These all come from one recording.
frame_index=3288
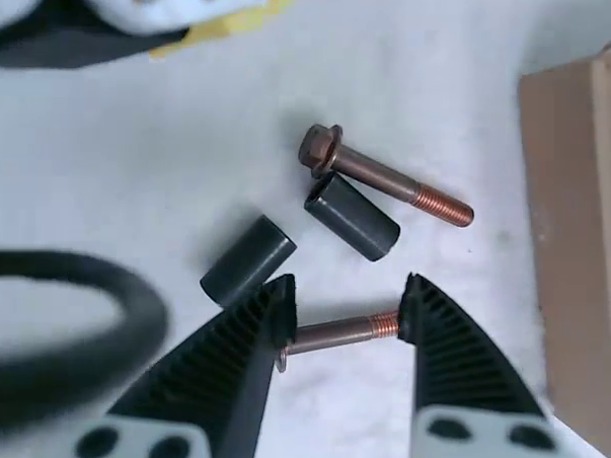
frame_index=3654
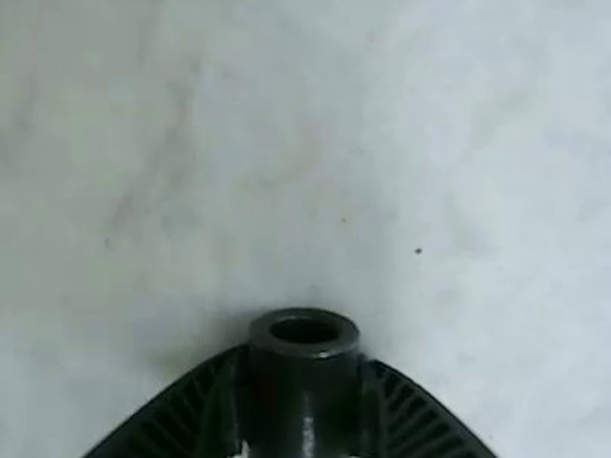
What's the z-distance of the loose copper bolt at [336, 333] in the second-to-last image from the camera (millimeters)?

178

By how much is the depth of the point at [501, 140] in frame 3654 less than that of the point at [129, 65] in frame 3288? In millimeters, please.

52

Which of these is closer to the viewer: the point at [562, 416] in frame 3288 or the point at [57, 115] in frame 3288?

point at [57, 115] in frame 3288

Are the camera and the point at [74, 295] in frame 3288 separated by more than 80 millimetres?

Yes

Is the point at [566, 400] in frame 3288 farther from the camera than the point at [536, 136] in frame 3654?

Yes

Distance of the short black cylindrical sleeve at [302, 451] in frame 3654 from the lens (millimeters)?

109

